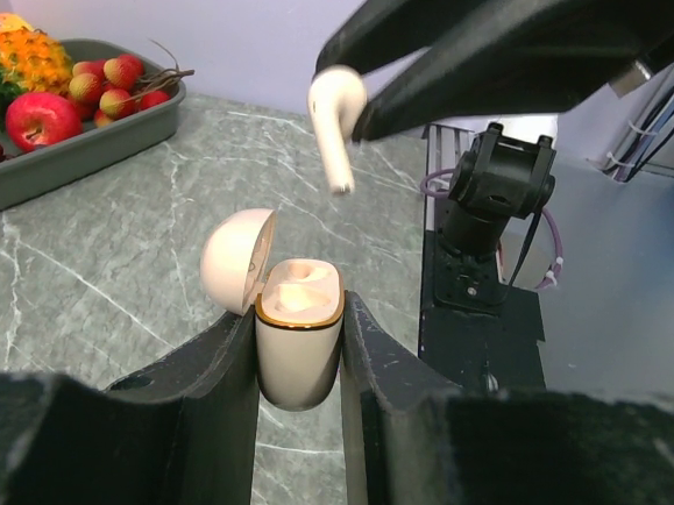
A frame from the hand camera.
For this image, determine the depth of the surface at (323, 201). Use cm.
56.7

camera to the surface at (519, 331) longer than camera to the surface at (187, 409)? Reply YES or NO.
YES

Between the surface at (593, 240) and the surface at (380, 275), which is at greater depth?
surface at (593, 240)

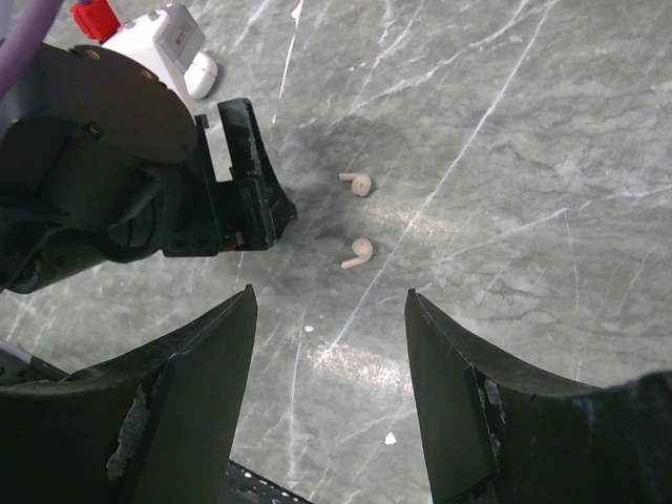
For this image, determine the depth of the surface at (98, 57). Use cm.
15.3

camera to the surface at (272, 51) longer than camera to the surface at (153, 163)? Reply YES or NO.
YES

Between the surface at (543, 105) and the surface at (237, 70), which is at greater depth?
surface at (237, 70)

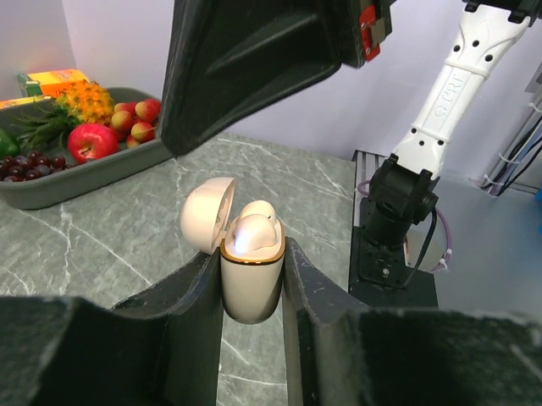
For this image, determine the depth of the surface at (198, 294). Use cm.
8.6

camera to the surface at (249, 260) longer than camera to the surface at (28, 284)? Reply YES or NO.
NO

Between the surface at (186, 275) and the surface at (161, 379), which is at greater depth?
surface at (186, 275)

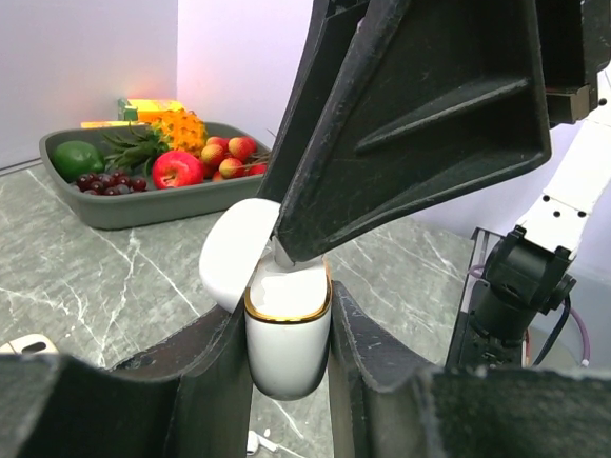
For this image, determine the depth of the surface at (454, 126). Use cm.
11.6

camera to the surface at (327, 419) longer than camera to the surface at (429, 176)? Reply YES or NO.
YES

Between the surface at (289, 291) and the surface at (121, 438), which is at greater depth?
surface at (289, 291)

